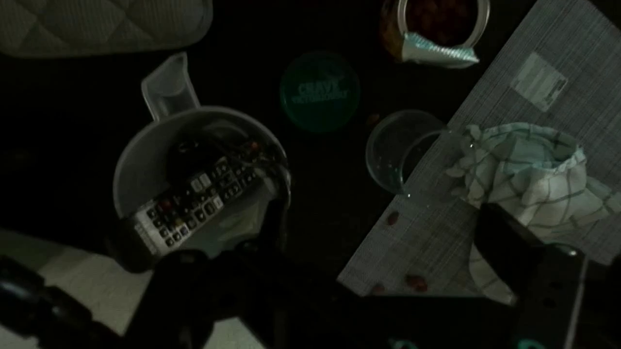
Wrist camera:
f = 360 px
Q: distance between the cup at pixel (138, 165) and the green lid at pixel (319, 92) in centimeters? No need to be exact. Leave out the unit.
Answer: 19
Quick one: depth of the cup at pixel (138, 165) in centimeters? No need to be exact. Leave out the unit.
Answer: 27
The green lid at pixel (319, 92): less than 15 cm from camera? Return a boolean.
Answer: False
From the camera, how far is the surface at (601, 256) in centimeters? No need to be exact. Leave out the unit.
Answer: 48
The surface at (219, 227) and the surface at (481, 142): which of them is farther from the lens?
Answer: surface at (481, 142)
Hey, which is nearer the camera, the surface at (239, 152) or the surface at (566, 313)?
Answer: surface at (566, 313)
